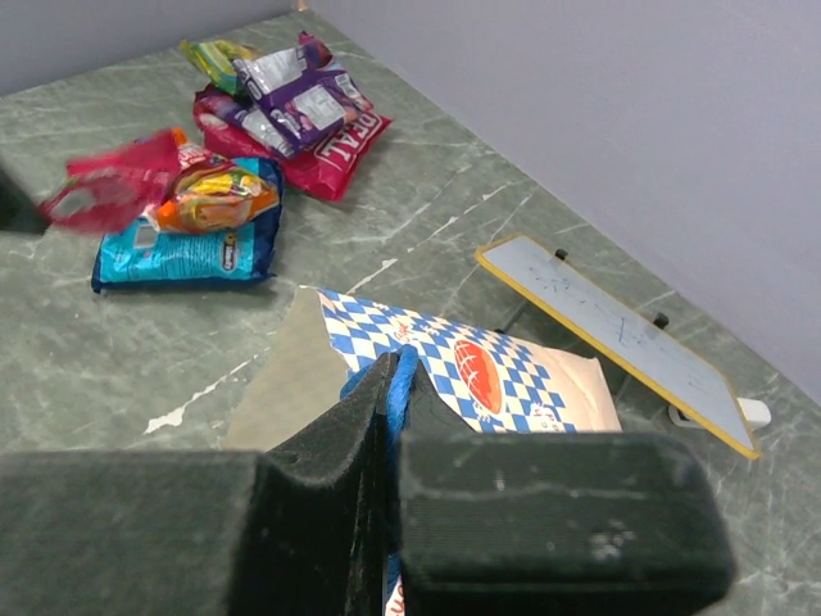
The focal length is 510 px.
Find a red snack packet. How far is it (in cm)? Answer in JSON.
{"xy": [109, 189], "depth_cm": 30.9}
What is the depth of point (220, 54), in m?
0.623
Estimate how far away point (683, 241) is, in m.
0.651
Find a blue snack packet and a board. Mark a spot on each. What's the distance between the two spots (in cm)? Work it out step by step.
Blue snack packet: pixel (137, 257), depth ≈ 50.9 cm
Board: pixel (688, 381), depth ≈ 48.2 cm
Gap across the image ≈ 55.9 cm
Depth gap = 50.9 - 48.2 = 2.7 cm
Total distance = √(gap across the image² + depth gap²) = √(55.9² + 2.7²) = 56.0 cm
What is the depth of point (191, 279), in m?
0.522
